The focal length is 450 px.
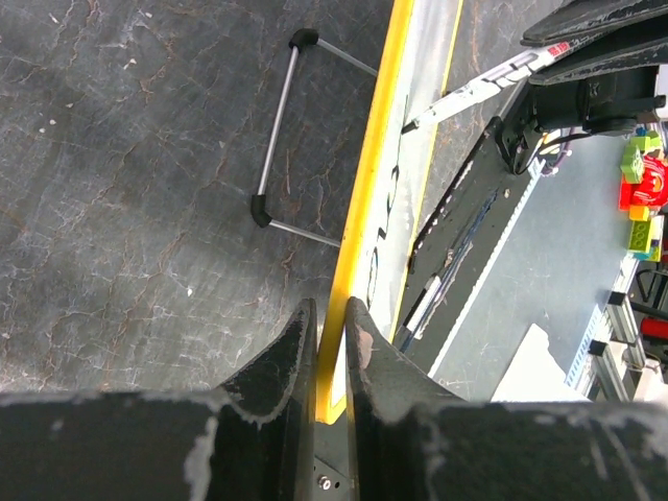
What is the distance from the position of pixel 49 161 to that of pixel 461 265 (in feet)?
1.364

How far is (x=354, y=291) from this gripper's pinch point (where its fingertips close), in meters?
0.012

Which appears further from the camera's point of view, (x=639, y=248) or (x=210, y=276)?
(x=639, y=248)

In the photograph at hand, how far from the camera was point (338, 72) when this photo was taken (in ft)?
1.250

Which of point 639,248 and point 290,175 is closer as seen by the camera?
point 290,175

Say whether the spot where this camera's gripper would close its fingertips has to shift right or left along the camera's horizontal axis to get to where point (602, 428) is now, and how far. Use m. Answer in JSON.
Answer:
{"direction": "right", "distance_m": 0.021}

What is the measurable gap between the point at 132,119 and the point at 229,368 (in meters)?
0.188

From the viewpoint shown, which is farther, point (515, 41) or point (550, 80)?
point (515, 41)

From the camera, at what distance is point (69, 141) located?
0.851ft

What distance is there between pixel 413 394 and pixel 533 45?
17.1 centimetres

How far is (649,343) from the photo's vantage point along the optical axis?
12.381ft

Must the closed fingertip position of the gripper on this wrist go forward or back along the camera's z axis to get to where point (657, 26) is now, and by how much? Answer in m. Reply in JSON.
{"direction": "forward", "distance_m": 0.027}

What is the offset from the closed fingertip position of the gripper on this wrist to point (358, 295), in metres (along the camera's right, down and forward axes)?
(0.009, -0.004, -0.001)

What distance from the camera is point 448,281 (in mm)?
509

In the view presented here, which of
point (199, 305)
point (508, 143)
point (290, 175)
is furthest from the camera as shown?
point (508, 143)

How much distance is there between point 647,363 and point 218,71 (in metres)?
1.076

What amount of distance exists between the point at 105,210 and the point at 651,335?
451.3 centimetres

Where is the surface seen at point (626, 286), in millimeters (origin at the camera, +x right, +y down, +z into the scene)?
(599, 74, 912)

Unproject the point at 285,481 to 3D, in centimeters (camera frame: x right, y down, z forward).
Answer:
(-0.8, 3.7, 7.1)

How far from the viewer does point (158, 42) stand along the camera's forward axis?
0.285 meters

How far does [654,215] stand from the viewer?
891 mm

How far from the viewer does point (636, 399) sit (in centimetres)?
95.9

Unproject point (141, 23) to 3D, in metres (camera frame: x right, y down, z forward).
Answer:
(-0.119, -0.140, 0.277)

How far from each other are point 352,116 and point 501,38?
0.268m

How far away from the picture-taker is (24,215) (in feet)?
0.818

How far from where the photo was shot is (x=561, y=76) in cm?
19.2

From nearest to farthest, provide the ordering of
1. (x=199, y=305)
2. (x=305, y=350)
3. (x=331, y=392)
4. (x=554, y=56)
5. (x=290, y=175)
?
1. (x=305, y=350)
2. (x=331, y=392)
3. (x=554, y=56)
4. (x=199, y=305)
5. (x=290, y=175)
